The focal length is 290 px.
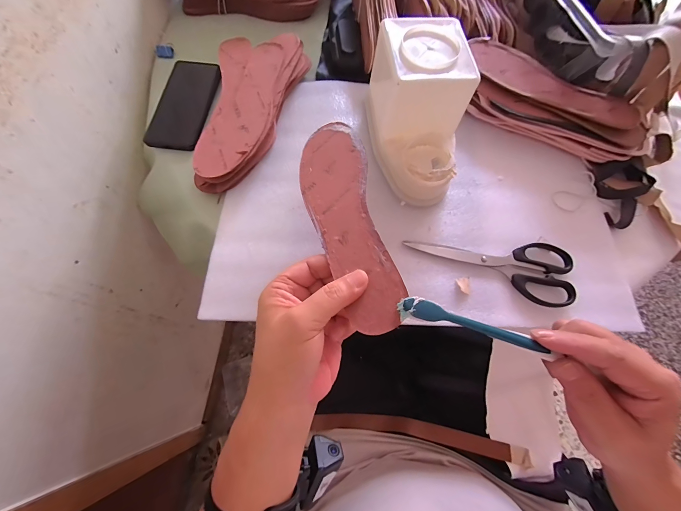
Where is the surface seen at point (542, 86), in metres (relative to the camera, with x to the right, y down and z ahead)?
(0.285, -0.238, 0.404)

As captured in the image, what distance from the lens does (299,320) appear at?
0.20 meters

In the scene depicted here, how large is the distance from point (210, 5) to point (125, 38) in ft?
0.57

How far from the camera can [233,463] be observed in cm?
21.8

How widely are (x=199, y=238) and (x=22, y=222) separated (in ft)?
0.60

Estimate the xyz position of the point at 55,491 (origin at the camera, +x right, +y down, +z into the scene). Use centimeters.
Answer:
(-39.1, 32.3, 39.3)

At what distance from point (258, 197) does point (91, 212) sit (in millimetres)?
248

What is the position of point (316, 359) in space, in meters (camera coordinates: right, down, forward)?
(-0.018, 0.078, 0.216)

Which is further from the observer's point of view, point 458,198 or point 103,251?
point 103,251

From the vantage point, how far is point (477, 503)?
11.93 inches

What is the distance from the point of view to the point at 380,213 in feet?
1.23

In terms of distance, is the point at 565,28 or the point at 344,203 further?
the point at 565,28

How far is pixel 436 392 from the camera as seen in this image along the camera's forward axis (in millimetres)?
410

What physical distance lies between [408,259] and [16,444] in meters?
0.51

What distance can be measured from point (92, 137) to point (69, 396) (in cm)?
36.3

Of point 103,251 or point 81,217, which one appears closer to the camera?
point 81,217

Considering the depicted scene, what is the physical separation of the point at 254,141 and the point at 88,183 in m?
0.24

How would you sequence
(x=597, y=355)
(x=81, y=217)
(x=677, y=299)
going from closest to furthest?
(x=597, y=355) < (x=81, y=217) < (x=677, y=299)

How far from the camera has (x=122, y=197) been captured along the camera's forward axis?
46.2cm

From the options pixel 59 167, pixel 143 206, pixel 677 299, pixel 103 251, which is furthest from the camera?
pixel 677 299

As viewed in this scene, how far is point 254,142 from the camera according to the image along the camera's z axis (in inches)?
14.71

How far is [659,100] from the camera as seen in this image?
1.284 ft

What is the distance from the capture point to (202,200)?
39.4cm
